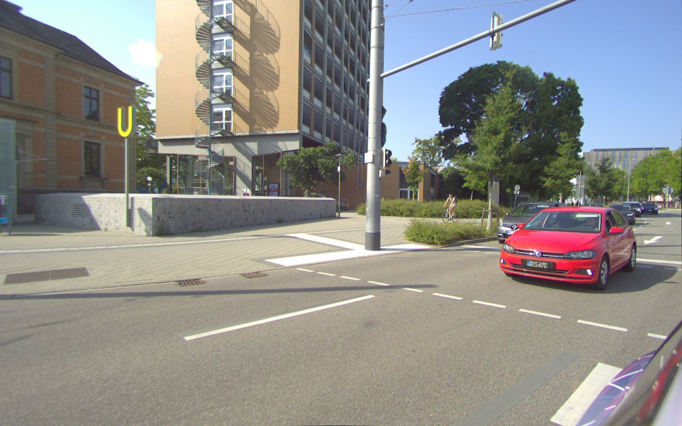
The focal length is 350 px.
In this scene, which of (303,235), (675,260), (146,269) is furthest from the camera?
(303,235)

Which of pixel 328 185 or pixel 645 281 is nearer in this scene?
pixel 645 281

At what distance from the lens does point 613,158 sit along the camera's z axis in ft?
134

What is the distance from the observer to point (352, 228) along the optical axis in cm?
1638

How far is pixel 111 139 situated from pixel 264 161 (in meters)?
17.8

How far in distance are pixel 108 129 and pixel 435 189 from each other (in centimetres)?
3712

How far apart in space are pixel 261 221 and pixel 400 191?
2206 centimetres

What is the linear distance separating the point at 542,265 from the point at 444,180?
155 feet

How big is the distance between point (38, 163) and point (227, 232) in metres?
18.4

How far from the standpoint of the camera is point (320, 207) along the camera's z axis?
22886 mm

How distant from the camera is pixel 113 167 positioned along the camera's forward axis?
29130mm

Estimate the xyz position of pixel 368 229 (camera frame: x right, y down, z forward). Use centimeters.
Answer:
(103, 62, 1127)

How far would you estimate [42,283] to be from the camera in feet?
21.2

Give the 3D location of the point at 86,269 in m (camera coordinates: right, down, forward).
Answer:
(-5.30, 1.25, 7.48)

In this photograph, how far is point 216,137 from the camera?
125 feet

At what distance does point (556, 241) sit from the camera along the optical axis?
6467 millimetres

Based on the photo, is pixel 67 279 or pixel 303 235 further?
pixel 303 235

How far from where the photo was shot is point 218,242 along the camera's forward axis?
11.4 metres

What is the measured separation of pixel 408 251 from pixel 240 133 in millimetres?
29691

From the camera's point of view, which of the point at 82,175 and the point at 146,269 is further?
the point at 82,175

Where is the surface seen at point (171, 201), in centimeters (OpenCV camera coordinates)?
(-608, -27, 1295)

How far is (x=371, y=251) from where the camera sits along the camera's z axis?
10.9 m

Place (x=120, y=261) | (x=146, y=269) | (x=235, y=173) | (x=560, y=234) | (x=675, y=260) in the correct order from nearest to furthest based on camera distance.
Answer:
(x=560, y=234) → (x=146, y=269) → (x=120, y=261) → (x=675, y=260) → (x=235, y=173)
